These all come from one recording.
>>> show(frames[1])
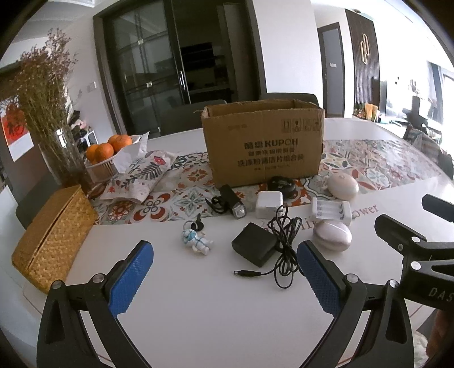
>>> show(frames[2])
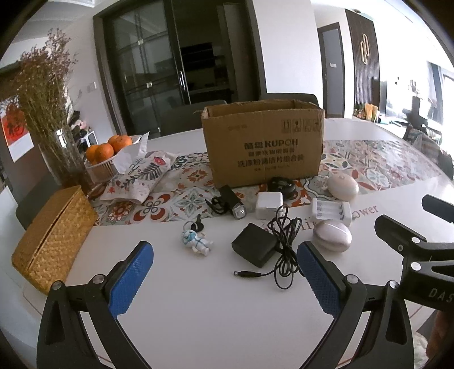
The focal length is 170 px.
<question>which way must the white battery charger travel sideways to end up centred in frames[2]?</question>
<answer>Left.</answer>
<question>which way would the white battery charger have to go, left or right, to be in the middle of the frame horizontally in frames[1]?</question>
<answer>Left.</answer>
